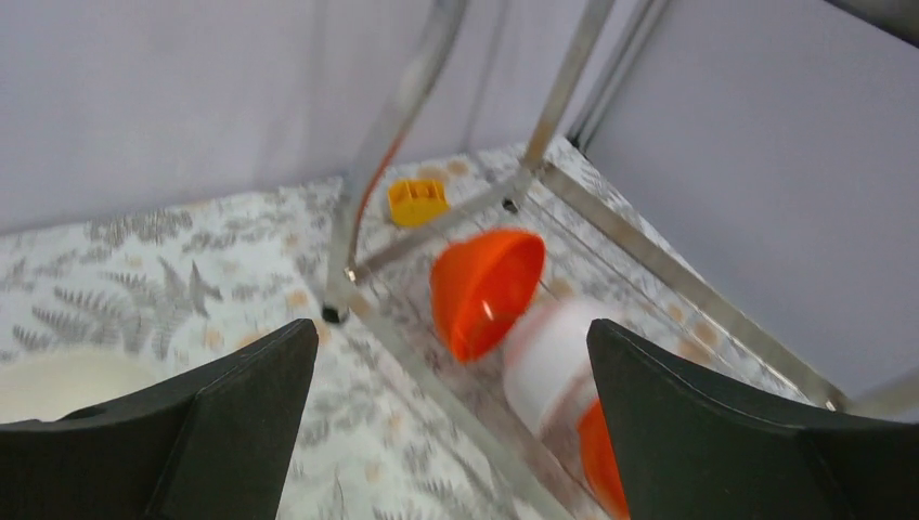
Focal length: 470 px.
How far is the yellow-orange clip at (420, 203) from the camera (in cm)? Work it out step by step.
Physical span: about 6.1 cm
Edges: (389, 203), (448, 203)
Apparent span = 448 - 389 = 59 px
Distance = focal length * physical span / apparent span = 470 * 6.1 / 59 = 48.6 cm
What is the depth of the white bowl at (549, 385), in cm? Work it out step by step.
Physical span: about 9.5 cm
Edges: (529, 431), (574, 297)
Apparent span = sqrt((574 - 529)^2 + (431 - 297)^2) = 141 px
Distance = focal length * physical span / apparent span = 470 * 9.5 / 141 = 31.7 cm
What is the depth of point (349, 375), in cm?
38.0
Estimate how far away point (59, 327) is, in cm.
34.3
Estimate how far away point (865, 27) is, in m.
0.450
